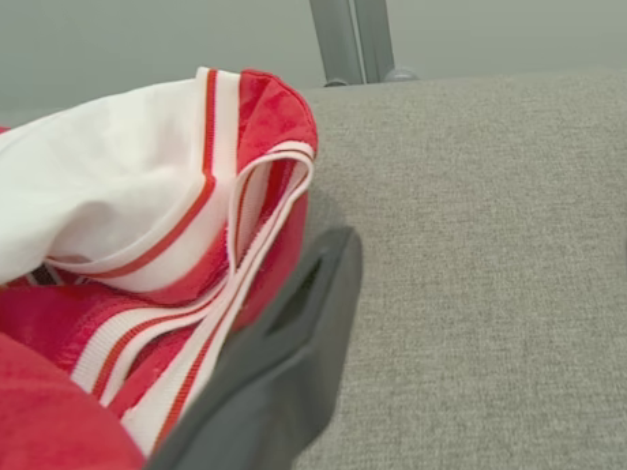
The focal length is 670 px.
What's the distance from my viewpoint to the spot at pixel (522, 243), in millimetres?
245 millimeters
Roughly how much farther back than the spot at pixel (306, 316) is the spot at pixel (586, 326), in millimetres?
116 millimeters
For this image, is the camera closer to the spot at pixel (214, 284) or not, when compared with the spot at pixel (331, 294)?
nope
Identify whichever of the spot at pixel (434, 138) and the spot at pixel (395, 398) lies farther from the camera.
the spot at pixel (434, 138)
